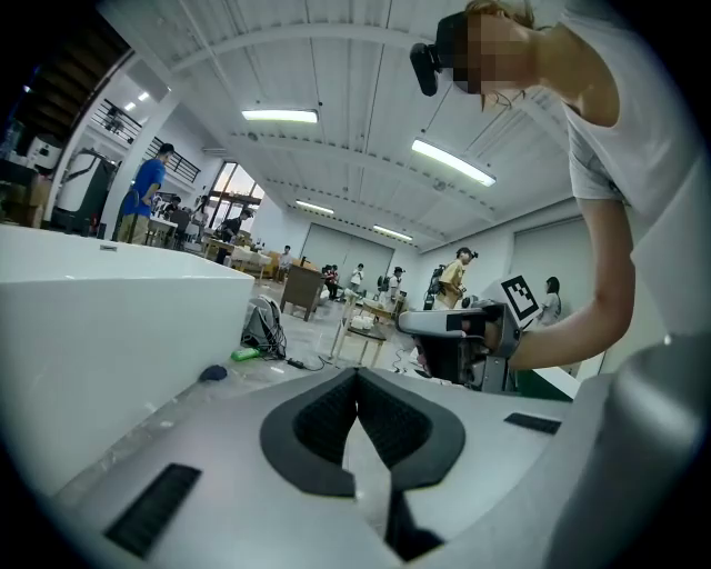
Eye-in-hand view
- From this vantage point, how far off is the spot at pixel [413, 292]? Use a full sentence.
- The spot at pixel [413, 292] lies at roughly 5.14 metres from the camera.
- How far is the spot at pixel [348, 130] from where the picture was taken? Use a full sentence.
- The camera depth at the spot at pixel [348, 130] is 1.98 metres.
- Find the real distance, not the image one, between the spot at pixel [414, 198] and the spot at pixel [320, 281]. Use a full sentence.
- The 3D distance between the spot at pixel [414, 198] and the spot at pixel [320, 281] comes to 2.72 metres.
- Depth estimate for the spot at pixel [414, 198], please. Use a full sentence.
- The camera depth at the spot at pixel [414, 198] is 3.29 metres.
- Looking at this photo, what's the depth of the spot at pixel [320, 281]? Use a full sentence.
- The estimated depth of the spot at pixel [320, 281] from the camera is 2.44 metres.
